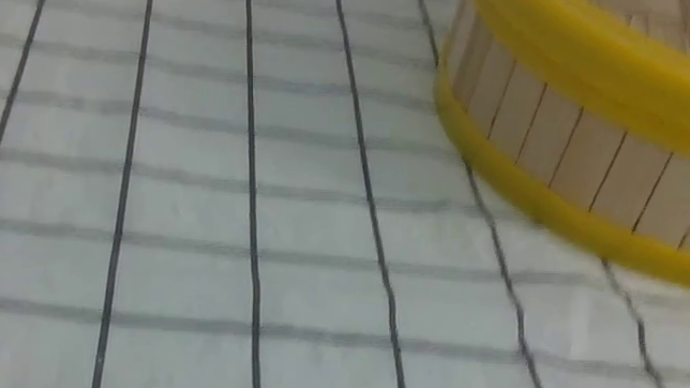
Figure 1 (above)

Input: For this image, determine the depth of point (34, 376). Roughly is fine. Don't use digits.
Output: Two hundred seventy-seven millimetres.
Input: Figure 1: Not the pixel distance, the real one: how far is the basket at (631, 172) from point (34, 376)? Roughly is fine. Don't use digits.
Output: Two hundred thirty-one millimetres.
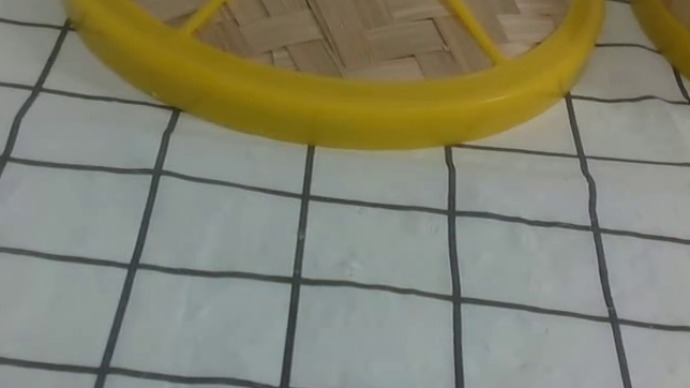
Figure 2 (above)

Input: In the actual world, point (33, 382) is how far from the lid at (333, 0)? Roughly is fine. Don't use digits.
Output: One hundred seventy-eight millimetres.
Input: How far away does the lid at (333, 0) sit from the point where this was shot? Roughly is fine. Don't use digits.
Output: Three hundred fifty-four millimetres.
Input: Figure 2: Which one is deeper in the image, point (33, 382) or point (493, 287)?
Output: Point (493, 287).
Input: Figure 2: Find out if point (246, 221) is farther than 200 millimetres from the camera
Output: Yes.
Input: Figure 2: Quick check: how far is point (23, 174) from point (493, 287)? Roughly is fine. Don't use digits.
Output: One hundred forty-nine millimetres.
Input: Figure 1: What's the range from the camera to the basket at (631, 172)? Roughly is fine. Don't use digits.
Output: Three hundred seventy-five millimetres.
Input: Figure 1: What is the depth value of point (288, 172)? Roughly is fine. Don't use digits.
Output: Three hundred ninety-two millimetres.
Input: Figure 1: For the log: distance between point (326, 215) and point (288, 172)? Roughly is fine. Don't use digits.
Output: Twenty-nine millimetres.
